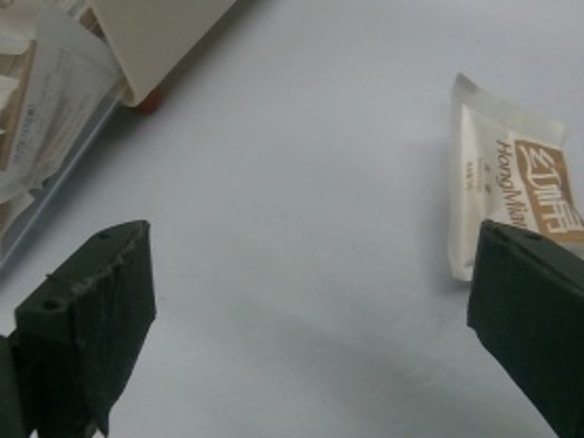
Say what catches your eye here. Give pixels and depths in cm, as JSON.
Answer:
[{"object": "tray", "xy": [51, 181], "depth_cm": 16.1}, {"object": "sachet", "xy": [509, 187], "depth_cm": 14.8}, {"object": "lid", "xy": [164, 15], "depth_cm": 17.6}]

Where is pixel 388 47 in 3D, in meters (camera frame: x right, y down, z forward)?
(0.044, -0.079, 0.210)

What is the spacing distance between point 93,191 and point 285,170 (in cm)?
7.8

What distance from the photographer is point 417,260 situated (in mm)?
148

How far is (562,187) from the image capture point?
14.6 centimetres

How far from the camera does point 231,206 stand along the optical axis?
0.168 metres

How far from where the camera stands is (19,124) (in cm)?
14.1

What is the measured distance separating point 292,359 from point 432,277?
50 mm

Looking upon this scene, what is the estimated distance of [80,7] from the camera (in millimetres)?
154

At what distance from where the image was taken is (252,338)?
139mm

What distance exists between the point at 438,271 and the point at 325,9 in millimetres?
154

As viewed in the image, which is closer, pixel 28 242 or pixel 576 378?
pixel 576 378

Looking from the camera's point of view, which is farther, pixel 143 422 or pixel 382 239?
pixel 382 239

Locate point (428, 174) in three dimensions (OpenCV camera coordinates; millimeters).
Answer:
(49, -16, 167)

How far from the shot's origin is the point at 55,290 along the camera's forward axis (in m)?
0.066

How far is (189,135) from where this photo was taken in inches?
7.54

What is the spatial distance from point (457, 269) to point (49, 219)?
15.0 cm

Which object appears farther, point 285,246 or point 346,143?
point 346,143
